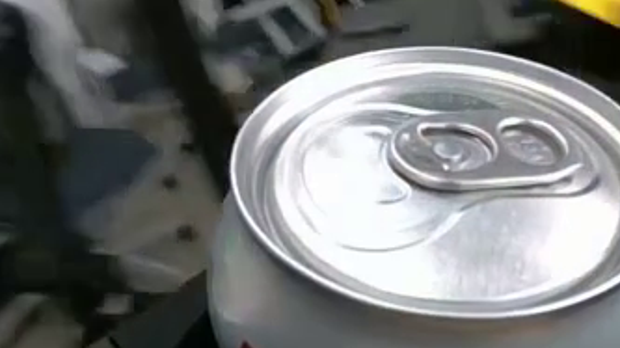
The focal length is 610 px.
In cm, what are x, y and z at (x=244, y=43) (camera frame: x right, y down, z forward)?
(-30.8, -64.3, 304.8)

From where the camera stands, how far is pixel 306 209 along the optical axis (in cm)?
7.6

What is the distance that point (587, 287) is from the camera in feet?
0.222

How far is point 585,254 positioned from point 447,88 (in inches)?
1.28

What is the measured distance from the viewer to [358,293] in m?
0.068

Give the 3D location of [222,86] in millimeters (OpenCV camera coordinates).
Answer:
(-78, -81, 573)

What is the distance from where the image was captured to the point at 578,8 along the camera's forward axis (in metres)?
0.252

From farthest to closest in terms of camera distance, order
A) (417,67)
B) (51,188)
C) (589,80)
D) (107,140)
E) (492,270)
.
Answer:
(107,140), (51,188), (589,80), (417,67), (492,270)

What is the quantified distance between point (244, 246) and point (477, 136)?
35 mm

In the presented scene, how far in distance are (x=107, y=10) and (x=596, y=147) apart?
328.2 centimetres

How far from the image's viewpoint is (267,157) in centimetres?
8.2

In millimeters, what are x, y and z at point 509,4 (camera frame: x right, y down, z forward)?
(336, -285, 980)

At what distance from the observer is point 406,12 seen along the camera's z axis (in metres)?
1.363

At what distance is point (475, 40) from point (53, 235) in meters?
0.773

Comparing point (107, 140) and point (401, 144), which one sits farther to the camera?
point (107, 140)

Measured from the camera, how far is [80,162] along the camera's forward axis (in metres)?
2.163

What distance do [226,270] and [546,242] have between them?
0.041m

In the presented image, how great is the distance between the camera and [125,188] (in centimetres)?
216.0

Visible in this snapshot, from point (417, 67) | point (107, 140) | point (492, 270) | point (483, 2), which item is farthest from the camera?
point (107, 140)

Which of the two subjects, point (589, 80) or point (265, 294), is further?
point (589, 80)

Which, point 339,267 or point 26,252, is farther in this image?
point 26,252

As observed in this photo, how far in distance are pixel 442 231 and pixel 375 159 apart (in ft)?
0.047

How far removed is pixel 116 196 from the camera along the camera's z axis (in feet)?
7.016
